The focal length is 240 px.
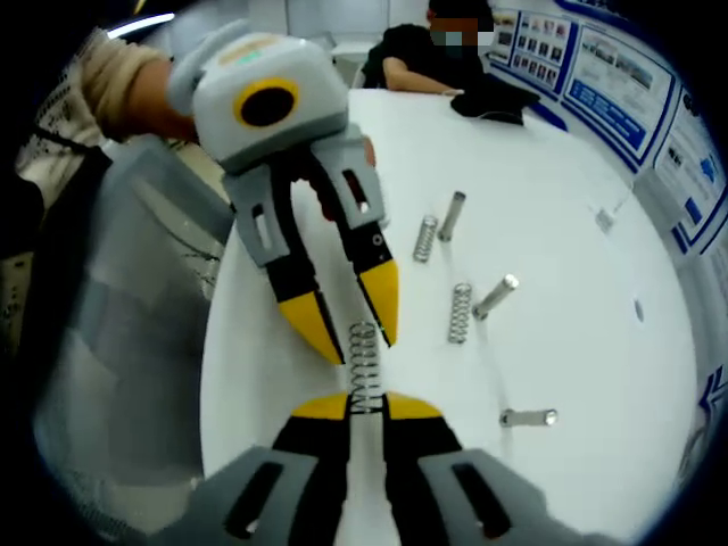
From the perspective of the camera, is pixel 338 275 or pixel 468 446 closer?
pixel 468 446

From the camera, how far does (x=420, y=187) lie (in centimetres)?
27.7

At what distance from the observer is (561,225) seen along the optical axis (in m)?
0.261

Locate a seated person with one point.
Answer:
(438,51)

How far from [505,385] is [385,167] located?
28.9 cm

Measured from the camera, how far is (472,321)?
0.192 metres

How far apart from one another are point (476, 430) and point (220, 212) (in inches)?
13.27

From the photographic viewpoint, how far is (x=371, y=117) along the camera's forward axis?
15.28 inches

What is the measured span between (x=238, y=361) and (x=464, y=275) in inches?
8.55

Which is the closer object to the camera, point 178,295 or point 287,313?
point 287,313

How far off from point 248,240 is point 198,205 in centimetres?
16.7

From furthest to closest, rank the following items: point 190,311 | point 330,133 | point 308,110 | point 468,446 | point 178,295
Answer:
1. point 190,311
2. point 178,295
3. point 468,446
4. point 330,133
5. point 308,110

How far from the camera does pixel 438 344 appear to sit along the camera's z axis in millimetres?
183

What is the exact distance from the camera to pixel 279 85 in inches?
2.54

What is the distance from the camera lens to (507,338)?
184 millimetres

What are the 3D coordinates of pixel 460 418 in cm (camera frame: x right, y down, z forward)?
(7.1, 10.6, 15.3)

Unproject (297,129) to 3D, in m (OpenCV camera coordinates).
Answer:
(-0.035, -0.075, 0.098)

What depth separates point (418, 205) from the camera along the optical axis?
0.853 feet
